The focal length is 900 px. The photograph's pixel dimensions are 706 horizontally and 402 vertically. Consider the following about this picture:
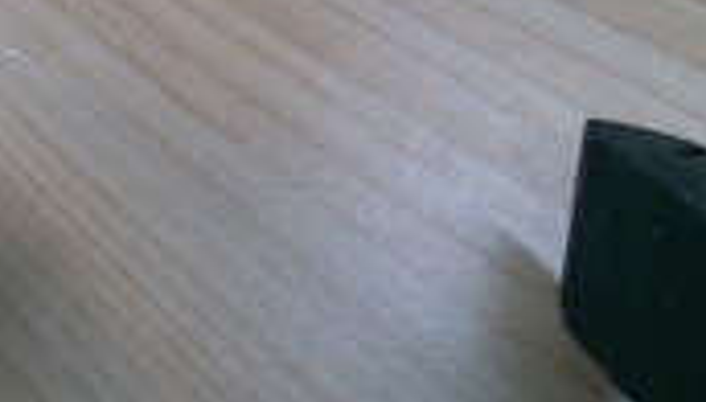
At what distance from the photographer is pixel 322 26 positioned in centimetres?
12.2

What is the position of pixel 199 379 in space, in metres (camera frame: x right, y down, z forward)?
(-0.017, 0.020, 0.100)

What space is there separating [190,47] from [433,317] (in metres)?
0.05

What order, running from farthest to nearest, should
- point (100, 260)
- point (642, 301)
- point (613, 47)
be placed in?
point (613, 47), point (100, 260), point (642, 301)

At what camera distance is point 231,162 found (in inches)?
4.41

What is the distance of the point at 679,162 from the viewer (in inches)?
3.27

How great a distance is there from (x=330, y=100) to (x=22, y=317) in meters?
0.05

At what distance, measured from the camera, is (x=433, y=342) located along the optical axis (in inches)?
4.22

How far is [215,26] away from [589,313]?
0.06 meters

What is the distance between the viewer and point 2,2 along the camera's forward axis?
11.6 centimetres

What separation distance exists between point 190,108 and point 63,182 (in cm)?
1.9

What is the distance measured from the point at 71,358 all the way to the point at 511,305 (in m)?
0.05

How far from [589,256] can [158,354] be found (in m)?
0.05

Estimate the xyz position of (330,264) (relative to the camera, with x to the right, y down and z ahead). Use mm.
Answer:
(-3, 7, 109)

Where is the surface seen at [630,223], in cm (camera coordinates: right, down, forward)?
(2.3, 0.2, 8.3)

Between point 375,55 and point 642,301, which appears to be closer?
point 642,301

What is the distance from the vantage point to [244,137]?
11.4 centimetres

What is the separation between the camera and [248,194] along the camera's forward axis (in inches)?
4.34

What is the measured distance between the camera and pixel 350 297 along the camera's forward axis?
10.7cm

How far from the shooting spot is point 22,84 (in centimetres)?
11.1

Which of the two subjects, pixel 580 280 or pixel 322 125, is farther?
pixel 322 125

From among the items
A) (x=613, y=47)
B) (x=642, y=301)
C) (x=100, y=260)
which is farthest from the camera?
(x=613, y=47)

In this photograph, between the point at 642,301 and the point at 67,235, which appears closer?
the point at 642,301
